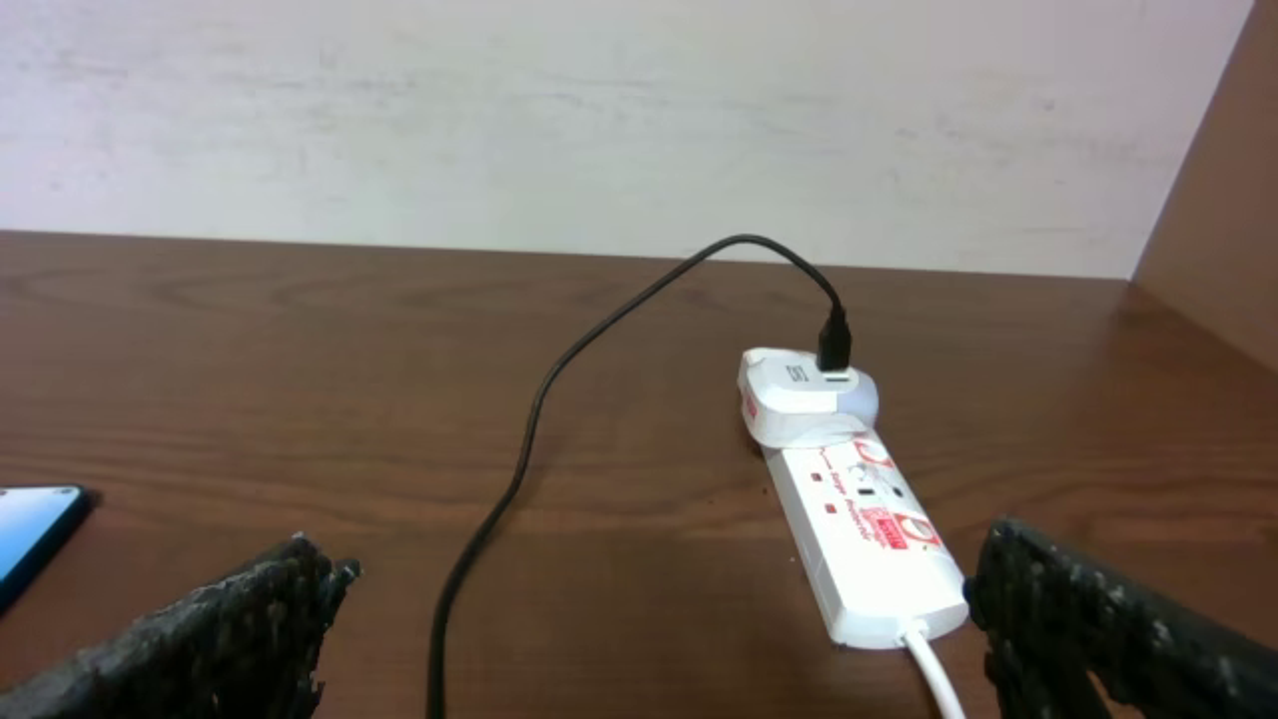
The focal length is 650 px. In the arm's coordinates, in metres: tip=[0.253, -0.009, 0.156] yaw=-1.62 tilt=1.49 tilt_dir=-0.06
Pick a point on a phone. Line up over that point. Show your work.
Phone: pixel (42, 510)
Where the gripper would land: below the image
Gap right in the image ≈ -0.271 m
Gap up in the image ≈ 0.163 m
Image right, in the arm's axes = (cos(yaw), sin(yaw)) = (cos(-1.62), sin(-1.62)) = (-0.049, -0.999)
Image up, in the arm's axes = (-sin(yaw), cos(yaw)) = (0.999, -0.049)
Move = gap right × image right + gap up × image up = -0.271 × (-0.049, -0.999) + 0.163 × (0.999, -0.049) = (0.176, 0.263) m
Target = tip + move = (0.253, -0.009) + (0.176, 0.263) = (0.429, 0.254) m
Length of the move = √(0.176² + 0.263²) = 0.316 m
Lined up before the move (within 0.02 m)? 0.316 ≥ 0.02, so no
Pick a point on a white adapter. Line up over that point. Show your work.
White adapter: pixel (885, 576)
Where the gripper would land: below the image
Gap right in the image ≈ 0.118 m
Gap up in the image ≈ 0.134 m
Image right, in the arm's axes = (cos(yaw), sin(yaw)) = (cos(-1.62), sin(-1.62)) = (-0.049, -0.999)
Image up, in the arm's axes = (-sin(yaw), cos(yaw)) = (0.999, -0.049)
Move = gap right × image right + gap up × image up = 0.118 × (-0.049, -0.999) + 0.134 × (0.999, -0.049) = (0.128, -0.124) m
Target = tip + move = (0.253, -0.009) + (0.128, -0.124) = (0.381, -0.133) m
Length of the move = √(0.128² + (-0.124)²) = 0.178 m
Lined up before the move (within 0.02 m)? 0.178 ≥ 0.02, so no
